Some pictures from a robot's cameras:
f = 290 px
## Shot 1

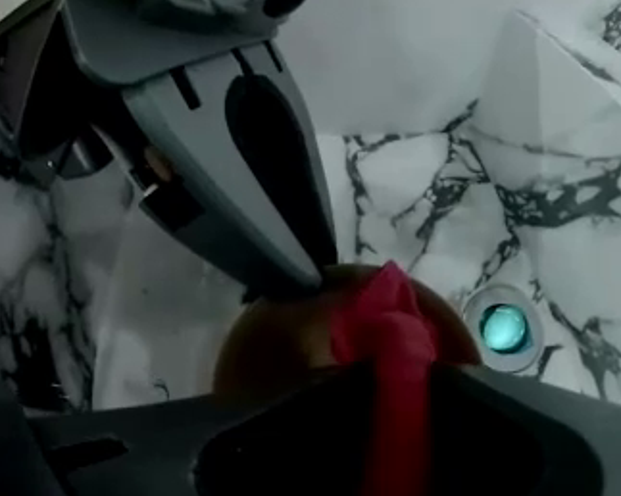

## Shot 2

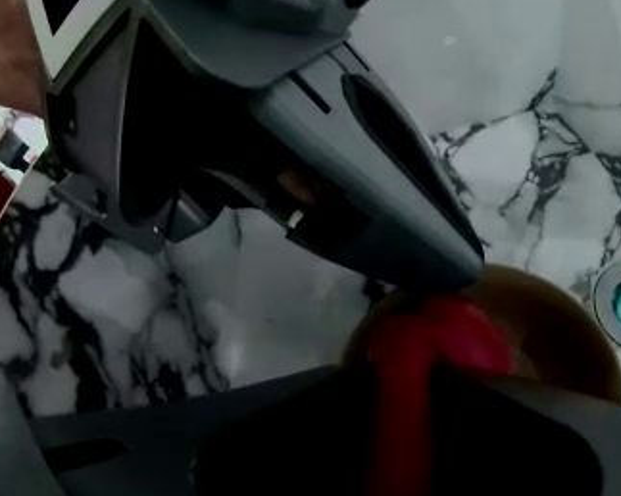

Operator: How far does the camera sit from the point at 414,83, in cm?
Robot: 20.4 centimetres or so.
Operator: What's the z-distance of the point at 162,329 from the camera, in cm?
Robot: Somewhere near 17.6 centimetres.
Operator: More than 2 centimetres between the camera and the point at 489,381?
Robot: Yes
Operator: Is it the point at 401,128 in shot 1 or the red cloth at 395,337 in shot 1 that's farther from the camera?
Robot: I'd go with the point at 401,128 in shot 1.
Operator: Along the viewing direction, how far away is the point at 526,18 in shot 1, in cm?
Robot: Somewhere near 13.2 centimetres.
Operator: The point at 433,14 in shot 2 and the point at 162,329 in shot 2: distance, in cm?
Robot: Estimated: 27.2 centimetres.
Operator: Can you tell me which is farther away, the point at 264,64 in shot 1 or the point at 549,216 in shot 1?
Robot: The point at 549,216 in shot 1 is further away.
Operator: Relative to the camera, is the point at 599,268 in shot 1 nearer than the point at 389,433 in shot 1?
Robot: No
